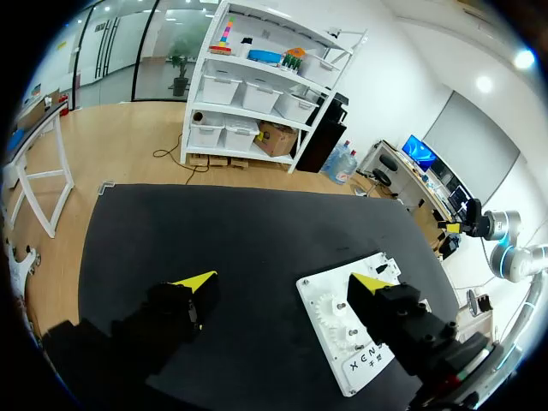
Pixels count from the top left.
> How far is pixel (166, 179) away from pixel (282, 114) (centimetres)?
about 108.6 cm
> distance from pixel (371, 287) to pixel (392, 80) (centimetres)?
about 275.8 cm
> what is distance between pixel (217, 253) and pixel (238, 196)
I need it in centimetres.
about 14.4 cm
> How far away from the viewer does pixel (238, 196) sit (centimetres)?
about 37.2 cm
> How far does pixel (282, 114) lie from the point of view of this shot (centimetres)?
about 139.4 cm
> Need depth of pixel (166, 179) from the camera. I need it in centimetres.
about 115.3 cm
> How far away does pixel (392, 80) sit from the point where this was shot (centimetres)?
about 162.9 cm
